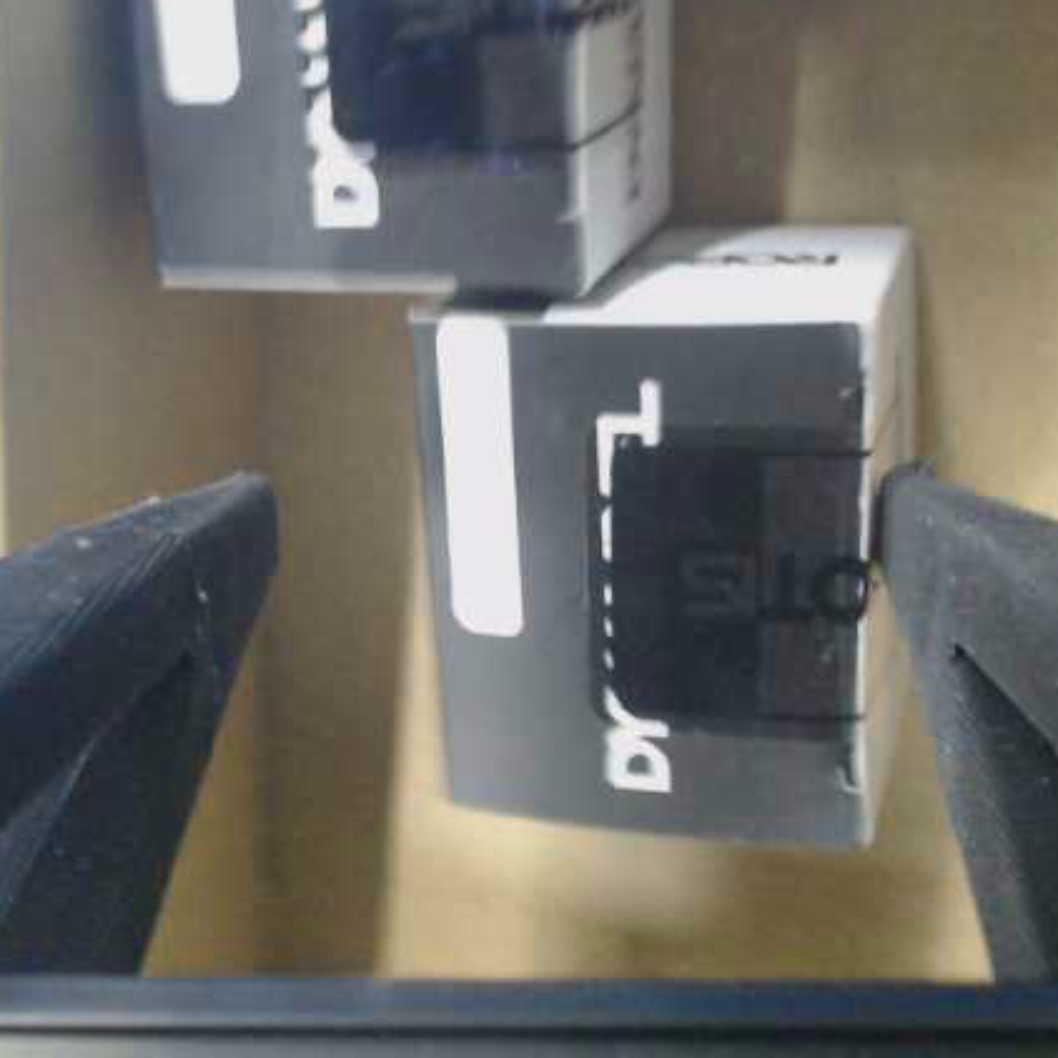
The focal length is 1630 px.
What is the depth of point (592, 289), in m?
0.175
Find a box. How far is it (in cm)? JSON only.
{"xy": [660, 455], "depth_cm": 16.6}
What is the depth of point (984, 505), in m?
0.138
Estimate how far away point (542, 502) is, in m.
0.172
